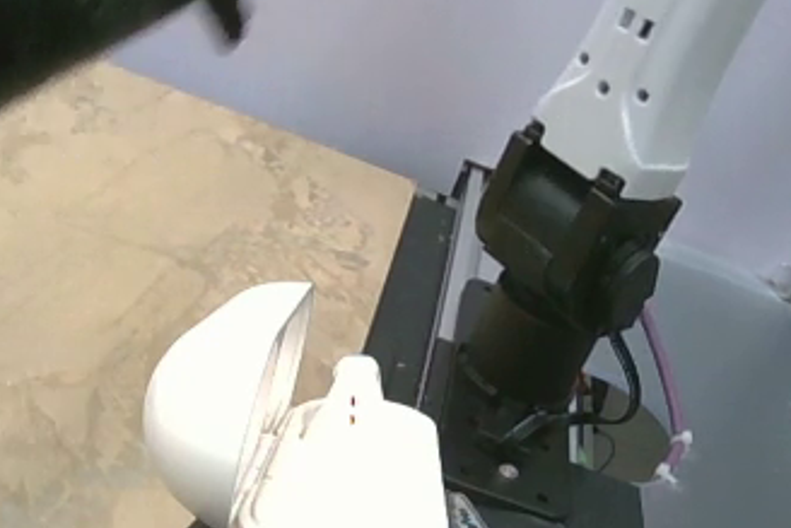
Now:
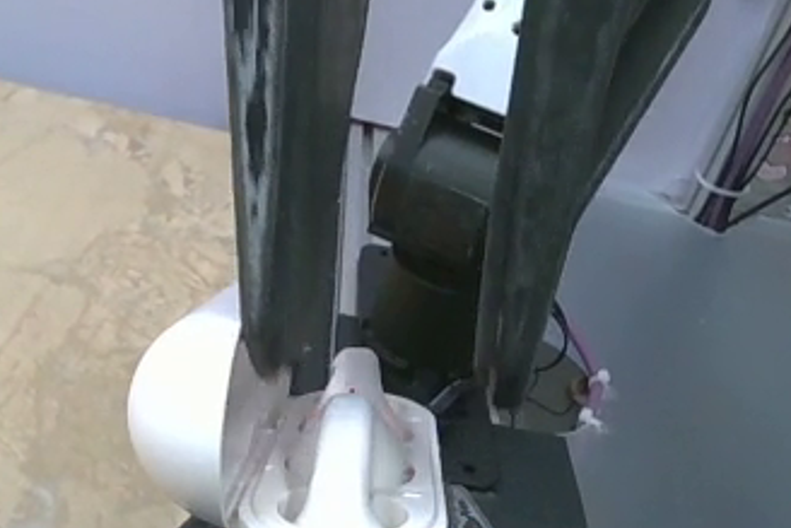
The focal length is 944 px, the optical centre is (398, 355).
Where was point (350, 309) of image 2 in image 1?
[448, 334]
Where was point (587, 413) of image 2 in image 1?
[664, 468]
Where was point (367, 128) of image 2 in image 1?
[486, 174]
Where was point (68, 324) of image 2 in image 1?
[187, 303]
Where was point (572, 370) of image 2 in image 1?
[652, 425]
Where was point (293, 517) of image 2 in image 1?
moved
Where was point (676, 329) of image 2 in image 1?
[763, 407]
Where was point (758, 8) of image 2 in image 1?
out of view
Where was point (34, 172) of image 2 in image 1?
[176, 166]
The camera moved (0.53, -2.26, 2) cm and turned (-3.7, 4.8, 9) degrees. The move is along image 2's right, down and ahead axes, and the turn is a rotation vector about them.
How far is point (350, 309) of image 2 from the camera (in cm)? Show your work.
Same point in image 1: (448, 334)
Lens distortion: small
Corrected for the turn = (448, 334) rotated by (3.7, -4.8, -9) degrees = (360, 272)
Disparity in y = 272 - 309 = -37 px
Pixels from centre = 272 - 355 = -83 px
Depth = (focal length · move down - pixels from centre · move ahead) / disparity = (944 · (-2.26) - (-83) · 2) / (-37) = (-2133.44 - (-166)) / (-37) = -1967.44 / (-37) = 53.2 cm
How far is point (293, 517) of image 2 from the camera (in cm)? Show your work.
Same point in image 1: it moved, so can't triangulate
Estimated depth ≈ 10.5 cm
